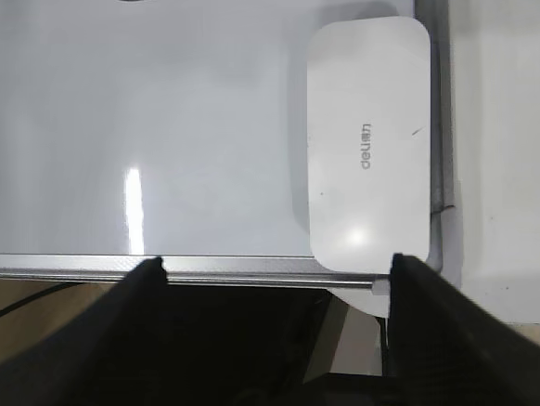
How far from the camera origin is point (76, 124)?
0.311 meters

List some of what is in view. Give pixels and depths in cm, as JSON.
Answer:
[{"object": "white eraser", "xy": [371, 142], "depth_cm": 22.6}]

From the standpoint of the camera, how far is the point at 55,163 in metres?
0.318

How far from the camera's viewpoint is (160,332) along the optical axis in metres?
0.116

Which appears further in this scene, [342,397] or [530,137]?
[342,397]

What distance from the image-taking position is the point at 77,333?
0.084 metres

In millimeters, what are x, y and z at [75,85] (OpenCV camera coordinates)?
(-130, -79, 308)

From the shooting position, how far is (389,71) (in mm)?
224

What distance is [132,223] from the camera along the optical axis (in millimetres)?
306

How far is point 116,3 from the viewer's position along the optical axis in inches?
11.58

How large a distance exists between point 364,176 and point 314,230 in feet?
0.128

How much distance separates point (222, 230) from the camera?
0.288 meters

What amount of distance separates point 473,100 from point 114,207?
232 millimetres

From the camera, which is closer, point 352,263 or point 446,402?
point 446,402

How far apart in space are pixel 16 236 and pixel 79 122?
0.097 meters

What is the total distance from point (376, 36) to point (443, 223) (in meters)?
0.105

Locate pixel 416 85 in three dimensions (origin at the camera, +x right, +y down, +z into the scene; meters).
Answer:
(0.071, -0.057, 0.220)

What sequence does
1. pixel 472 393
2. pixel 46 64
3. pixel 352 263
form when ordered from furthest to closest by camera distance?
pixel 46 64
pixel 352 263
pixel 472 393
